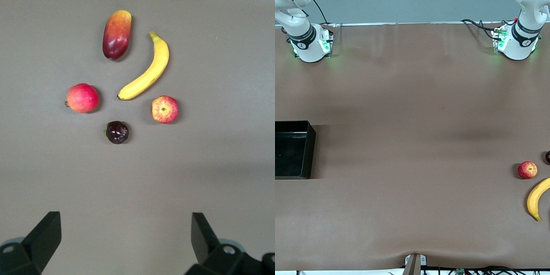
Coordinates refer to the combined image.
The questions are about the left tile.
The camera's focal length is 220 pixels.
[request] Which ways, and how much each, should the gripper shift so its fingertips land on the apple located at x=165, y=109?
[reply] In the end effector's own frame, reaching the apple located at x=165, y=109 takes a move of 71 millimeters right, 102 millimeters up and 383 millimeters forward.
[request] Sideways distance, fingertips to the fruits located at x=118, y=133?
[reply] The lateral offset of the fruits located at x=118, y=133 from the gripper fingertips is 45 millimeters left.
[request] Based on the wrist camera, what up or down move of the end effector aligns it with the fruits located at x=118, y=133?
[reply] In the end effector frame, the vertical misalignment between the approach axis and the fruits located at x=118, y=133 is 44 millimeters up.
[request] How far forward, along the gripper's axis, is the fruits located at x=118, y=133 from the tips of the jaws?
[reply] Depth-wise, along the approach, the fruits located at x=118, y=133 lies in front of the fingers by 407 millimeters.
